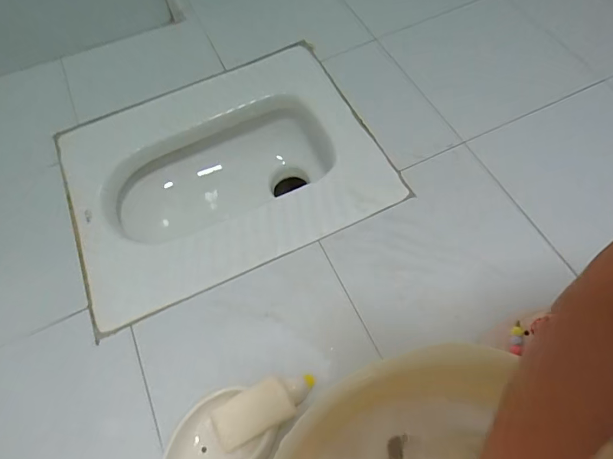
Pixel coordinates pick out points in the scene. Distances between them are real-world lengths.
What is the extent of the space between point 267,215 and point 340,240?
0.416 feet

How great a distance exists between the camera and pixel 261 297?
59.9 cm

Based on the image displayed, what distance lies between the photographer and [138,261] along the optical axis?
0.651 meters

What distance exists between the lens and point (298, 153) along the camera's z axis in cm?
87.5

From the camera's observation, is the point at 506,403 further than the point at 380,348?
No

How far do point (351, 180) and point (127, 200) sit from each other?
422 millimetres

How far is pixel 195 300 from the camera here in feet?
1.986

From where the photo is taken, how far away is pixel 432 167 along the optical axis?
0.697 meters

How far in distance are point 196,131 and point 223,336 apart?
429 mm

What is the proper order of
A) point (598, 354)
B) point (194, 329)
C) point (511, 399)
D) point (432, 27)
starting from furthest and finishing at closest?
point (432, 27), point (194, 329), point (511, 399), point (598, 354)

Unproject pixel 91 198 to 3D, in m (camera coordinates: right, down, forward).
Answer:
(-0.382, -0.055, 0.735)

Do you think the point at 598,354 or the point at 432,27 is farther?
the point at 432,27

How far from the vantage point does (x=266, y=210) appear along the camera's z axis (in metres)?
0.675

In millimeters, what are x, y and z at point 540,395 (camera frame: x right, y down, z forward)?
(161, 115, 284)

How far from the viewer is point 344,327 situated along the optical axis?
589mm

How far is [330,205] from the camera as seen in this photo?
679 millimetres

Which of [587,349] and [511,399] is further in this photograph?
[511,399]

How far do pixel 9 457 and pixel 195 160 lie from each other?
56.8 centimetres

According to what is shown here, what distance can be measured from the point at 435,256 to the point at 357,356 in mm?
195

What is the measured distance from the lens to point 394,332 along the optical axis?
0.587 meters

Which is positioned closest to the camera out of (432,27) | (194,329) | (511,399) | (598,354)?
(598,354)

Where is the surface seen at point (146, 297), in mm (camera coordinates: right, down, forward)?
(-248, 106, 640)

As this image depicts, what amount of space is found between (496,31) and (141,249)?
0.949 metres
